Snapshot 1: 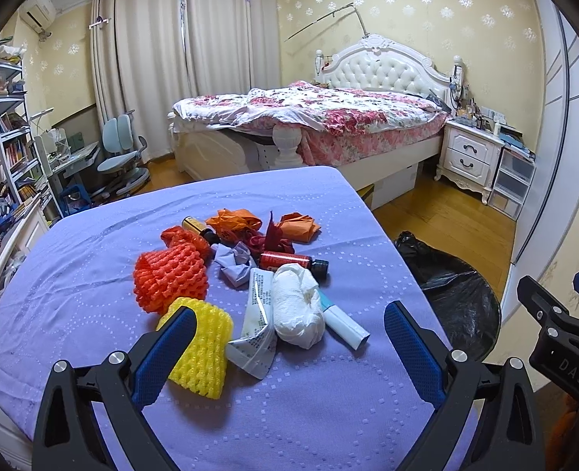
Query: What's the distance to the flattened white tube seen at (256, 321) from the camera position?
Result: Around 17.6 cm
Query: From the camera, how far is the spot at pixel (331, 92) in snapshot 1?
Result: Around 169.9 cm
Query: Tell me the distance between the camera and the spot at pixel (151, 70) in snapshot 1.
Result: Around 186.4 cm
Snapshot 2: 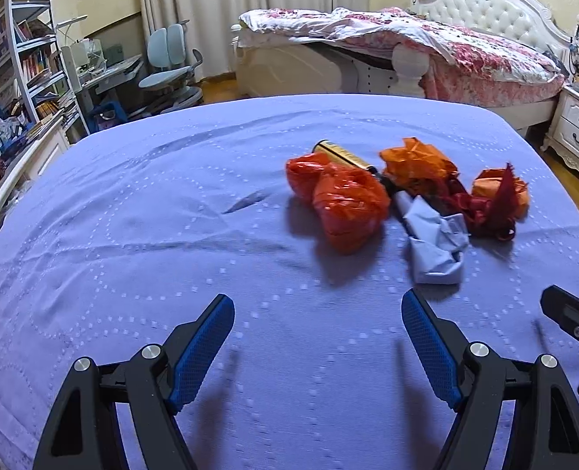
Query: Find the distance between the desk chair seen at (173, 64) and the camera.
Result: Around 182.1 cm
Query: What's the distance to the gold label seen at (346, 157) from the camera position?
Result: Around 18.8 cm
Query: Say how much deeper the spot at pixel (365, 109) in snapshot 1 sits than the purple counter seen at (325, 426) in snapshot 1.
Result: Around 84.0 cm
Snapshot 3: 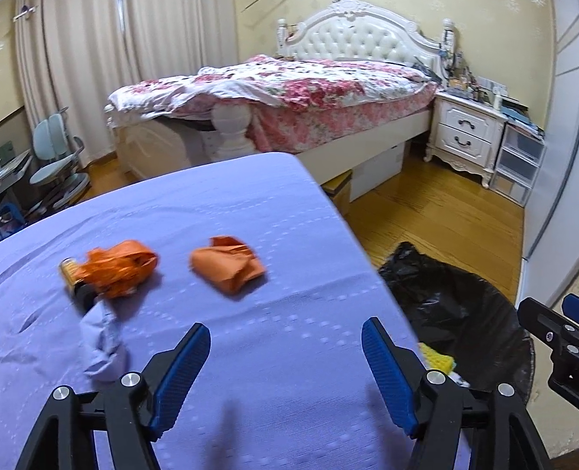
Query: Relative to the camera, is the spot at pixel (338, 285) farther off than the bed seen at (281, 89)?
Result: No
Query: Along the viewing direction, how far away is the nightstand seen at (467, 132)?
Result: Around 139.8 cm
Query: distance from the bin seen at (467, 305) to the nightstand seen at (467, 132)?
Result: Around 163.5 cm
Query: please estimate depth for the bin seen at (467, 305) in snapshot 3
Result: Around 32.7 cm
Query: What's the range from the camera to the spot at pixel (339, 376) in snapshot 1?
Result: Around 15.6 cm
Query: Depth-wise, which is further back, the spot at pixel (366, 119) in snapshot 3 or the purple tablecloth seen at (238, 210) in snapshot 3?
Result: The spot at pixel (366, 119) in snapshot 3
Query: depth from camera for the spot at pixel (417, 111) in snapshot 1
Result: Around 121.9 cm
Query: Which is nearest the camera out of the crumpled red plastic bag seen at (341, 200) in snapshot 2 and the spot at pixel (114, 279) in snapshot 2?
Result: The crumpled red plastic bag seen at (341, 200) in snapshot 2
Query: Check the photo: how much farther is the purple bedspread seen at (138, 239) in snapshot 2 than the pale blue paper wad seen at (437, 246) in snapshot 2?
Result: Around 5.1 cm
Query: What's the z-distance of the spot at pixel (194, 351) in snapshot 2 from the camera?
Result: Around 8.2 cm
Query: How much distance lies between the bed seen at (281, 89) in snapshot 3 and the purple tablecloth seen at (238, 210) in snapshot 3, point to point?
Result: Around 56.6 cm
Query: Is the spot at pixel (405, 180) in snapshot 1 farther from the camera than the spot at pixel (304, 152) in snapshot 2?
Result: Yes
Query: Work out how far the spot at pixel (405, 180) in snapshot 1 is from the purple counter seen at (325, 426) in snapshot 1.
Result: Around 164.4 cm
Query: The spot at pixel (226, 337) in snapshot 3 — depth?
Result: Around 14.9 cm
